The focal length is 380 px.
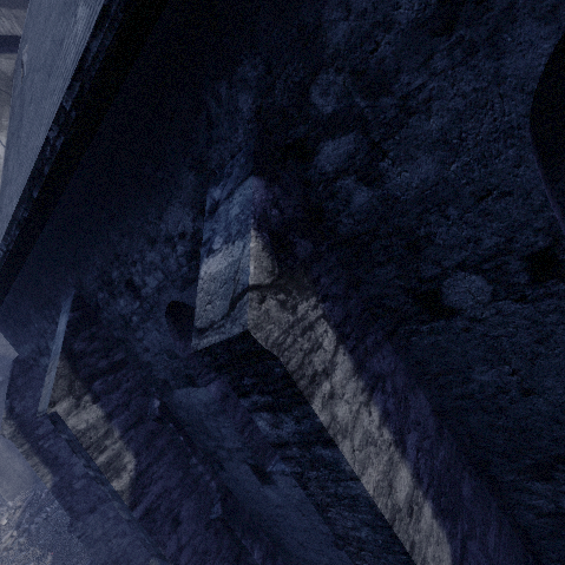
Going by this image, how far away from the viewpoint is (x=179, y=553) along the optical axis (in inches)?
217

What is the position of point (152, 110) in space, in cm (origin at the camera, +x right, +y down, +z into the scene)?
(-114, -151, 329)

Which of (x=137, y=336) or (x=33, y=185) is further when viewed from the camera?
(x=137, y=336)

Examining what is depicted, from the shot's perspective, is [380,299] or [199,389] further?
[199,389]

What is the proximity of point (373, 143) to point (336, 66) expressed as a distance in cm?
52

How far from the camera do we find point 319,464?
257 cm

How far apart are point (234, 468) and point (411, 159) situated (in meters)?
5.25

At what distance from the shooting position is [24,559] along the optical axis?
14836mm

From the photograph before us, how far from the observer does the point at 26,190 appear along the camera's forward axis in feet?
13.1

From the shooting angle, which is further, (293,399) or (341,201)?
(341,201)

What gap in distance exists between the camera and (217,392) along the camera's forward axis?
5189 millimetres

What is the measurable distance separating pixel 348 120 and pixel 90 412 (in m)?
5.16

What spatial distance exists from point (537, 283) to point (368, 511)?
1812 millimetres

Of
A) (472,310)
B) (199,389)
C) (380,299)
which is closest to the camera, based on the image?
(472,310)

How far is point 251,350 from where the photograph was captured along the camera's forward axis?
7.62 ft

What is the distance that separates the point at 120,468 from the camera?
539 cm

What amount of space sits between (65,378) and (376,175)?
5.02m

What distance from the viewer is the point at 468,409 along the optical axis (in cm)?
304

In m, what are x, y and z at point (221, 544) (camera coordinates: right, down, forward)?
(-0.94, 4.04, 5.94)

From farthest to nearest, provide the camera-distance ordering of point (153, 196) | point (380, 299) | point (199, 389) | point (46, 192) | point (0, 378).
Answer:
point (0, 378) > point (199, 389) > point (46, 192) > point (153, 196) > point (380, 299)

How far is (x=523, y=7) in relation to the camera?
5.79 feet

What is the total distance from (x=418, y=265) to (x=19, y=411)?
32.1ft

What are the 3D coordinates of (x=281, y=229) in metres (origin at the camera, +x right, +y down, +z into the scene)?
(-0.01, -0.38, 2.71)
